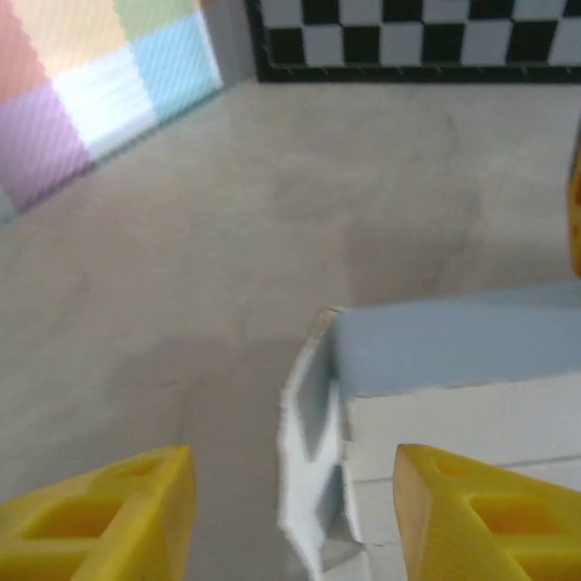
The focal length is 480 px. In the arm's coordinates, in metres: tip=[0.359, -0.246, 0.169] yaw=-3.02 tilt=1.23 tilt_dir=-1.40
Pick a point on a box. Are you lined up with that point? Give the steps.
Box: at (490, 363)
Going straight down, the gripper lands: below the image
Gap right in the image ≈ 0.051 m
Gap up in the image ≈ 0.035 m
Image right, in the arm's axes = (cos(yaw), sin(yaw)) = (cos(-3.02), sin(-3.02)) = (-0.993, -0.121)
Image up, in the arm's axes = (-sin(yaw), cos(yaw)) = (0.121, -0.993)
Move = gap right × image right + gap up × image up = 0.051 × (-0.993, -0.121) + 0.035 × (0.121, -0.993) = (-0.046, -0.041) m
New position = tip + move = (0.359, -0.246) + (-0.046, -0.041) = (0.313, -0.287) m
Distance to move = √((-0.046)² + (-0.041)²) = 0.062 m
Lined up (within 0.02 m)? 0.062 ≥ 0.02, so no
